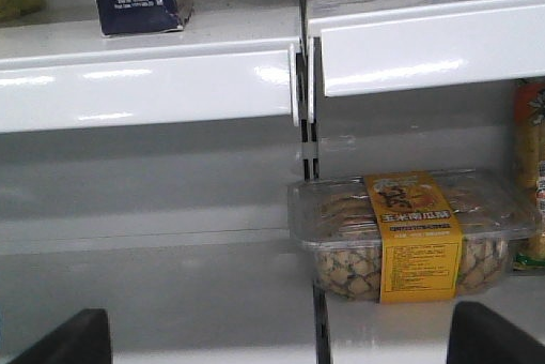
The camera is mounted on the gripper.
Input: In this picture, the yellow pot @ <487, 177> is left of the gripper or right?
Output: can't see any yellow pot
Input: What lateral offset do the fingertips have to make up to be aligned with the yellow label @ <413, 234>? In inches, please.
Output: right by 5.0 inches
